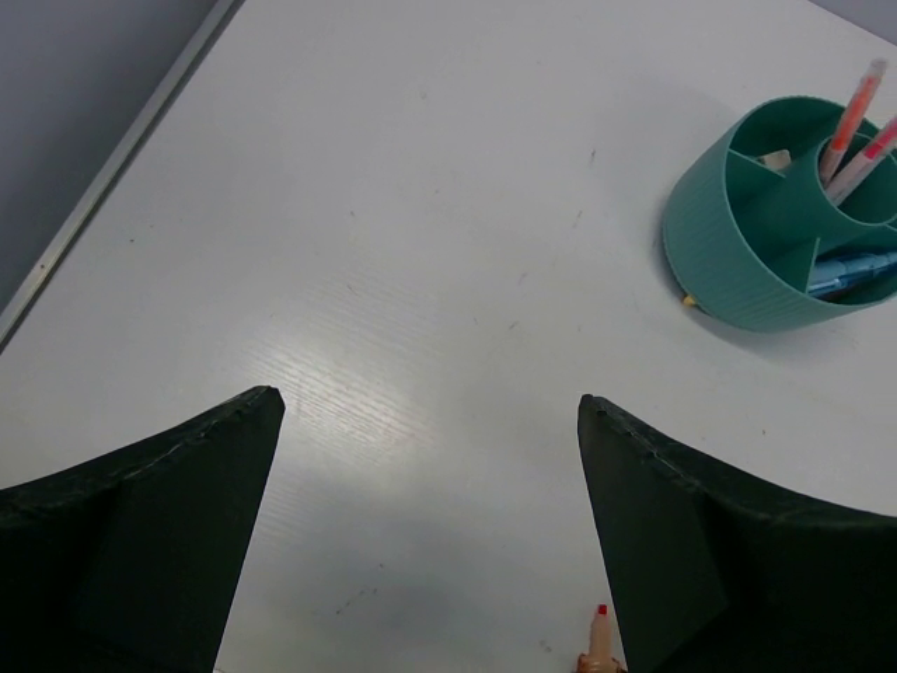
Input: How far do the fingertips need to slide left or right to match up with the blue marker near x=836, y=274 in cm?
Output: 26.2 cm right
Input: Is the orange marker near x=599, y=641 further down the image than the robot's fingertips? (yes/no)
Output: yes
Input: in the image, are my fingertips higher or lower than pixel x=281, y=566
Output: higher
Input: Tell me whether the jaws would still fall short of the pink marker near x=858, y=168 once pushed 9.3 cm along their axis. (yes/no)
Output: yes
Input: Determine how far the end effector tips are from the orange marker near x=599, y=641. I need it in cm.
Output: 29.2 cm
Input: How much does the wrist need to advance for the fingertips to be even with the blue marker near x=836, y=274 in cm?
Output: 18.5 cm
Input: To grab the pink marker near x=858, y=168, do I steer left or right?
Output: right
